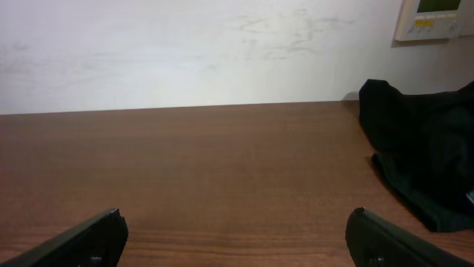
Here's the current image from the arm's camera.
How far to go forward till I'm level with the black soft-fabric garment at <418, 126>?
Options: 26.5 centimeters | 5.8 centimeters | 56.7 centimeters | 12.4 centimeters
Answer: 26.5 centimeters
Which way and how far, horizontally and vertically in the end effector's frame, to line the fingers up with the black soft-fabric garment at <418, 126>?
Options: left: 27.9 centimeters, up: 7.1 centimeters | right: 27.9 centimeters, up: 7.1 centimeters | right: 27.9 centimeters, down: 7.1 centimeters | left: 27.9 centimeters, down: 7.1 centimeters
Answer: right: 27.9 centimeters, down: 7.1 centimeters
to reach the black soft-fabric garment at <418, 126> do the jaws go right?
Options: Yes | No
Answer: Yes
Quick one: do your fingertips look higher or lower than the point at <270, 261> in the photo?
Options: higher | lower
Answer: higher
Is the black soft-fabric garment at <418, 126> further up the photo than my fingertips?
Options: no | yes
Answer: yes
